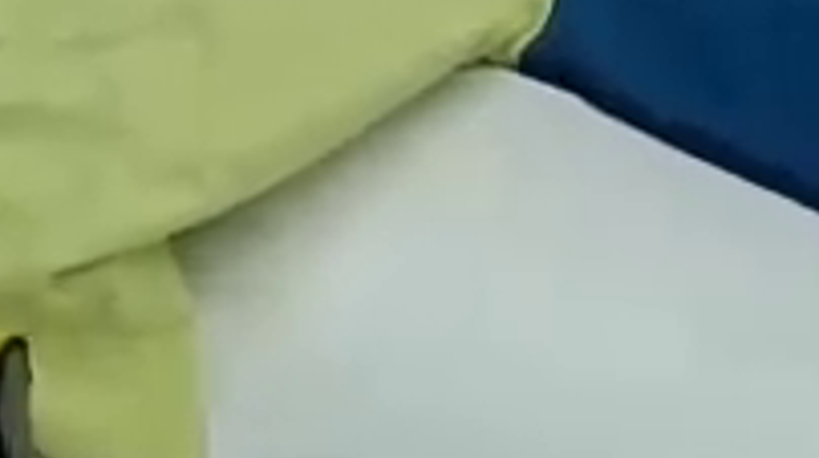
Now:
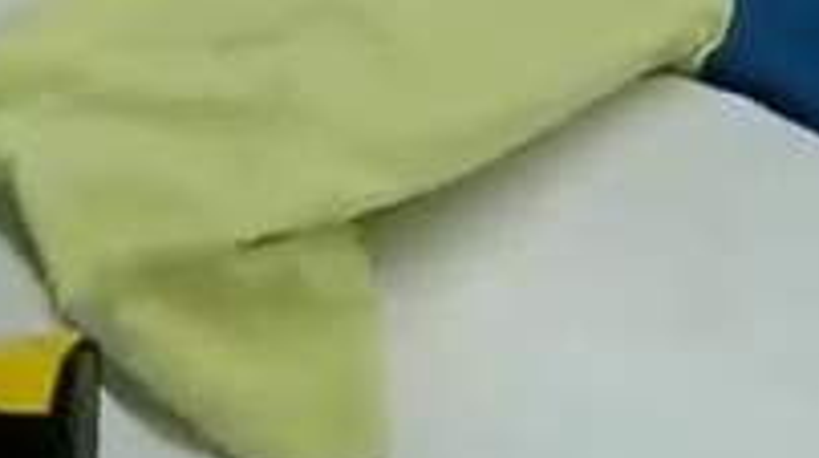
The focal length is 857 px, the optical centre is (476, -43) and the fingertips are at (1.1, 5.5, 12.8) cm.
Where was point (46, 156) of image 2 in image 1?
out of view
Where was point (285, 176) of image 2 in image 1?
[114, 191]
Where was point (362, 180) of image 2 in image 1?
[173, 201]
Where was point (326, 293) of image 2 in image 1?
[134, 317]
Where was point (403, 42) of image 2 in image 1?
[231, 40]
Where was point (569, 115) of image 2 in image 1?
[385, 114]
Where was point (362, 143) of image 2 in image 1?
[176, 161]
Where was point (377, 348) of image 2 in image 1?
[194, 365]
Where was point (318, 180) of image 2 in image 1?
[131, 203]
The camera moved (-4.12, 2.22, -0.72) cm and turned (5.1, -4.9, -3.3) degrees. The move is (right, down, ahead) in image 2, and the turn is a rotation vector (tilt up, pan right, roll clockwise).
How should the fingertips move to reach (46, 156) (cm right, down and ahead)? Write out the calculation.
Match in image 1: out of view, so can't triangulate
Depth ≈ 27.6 cm
Right of the camera ≈ -15.5 cm
Down from the camera ≈ 7.2 cm
Offset = (right, down, depth) − fingertips = (-15.5, 7.2, 27.6) − (1.1, 5.5, 12.8) = (-16.6, 1.7, 14.8) cm
Is that point where the fingertips would close? no
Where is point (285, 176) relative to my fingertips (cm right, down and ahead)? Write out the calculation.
Match in image 1: (114, 191)
Lens distortion: too large to triangulate
Depth ≈ 24.4 cm
Right of the camera ≈ -5.7 cm
Down from the camera ≈ 6.5 cm
Offset = (right, down, depth) − fingertips = (-5.7, 6.5, 24.4) − (1.1, 5.5, 12.8) = (-6.8, 1.0, 11.6) cm
Is that point where the fingertips would close? no
